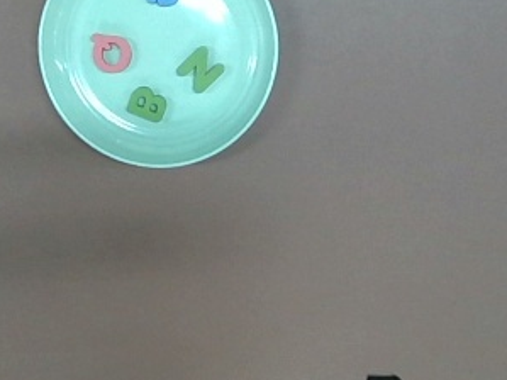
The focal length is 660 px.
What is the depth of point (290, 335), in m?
0.606
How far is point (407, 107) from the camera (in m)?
0.568
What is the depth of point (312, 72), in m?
0.566
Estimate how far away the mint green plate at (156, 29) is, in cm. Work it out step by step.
True size ≈ 19.7 cm
Edges: (39, 46), (277, 46)
Size in the image = 277 - 39 = 238 px
Distance from the camera = focal length × true size / size in the image = 660 × 19.7 / 238 = 54.6 cm
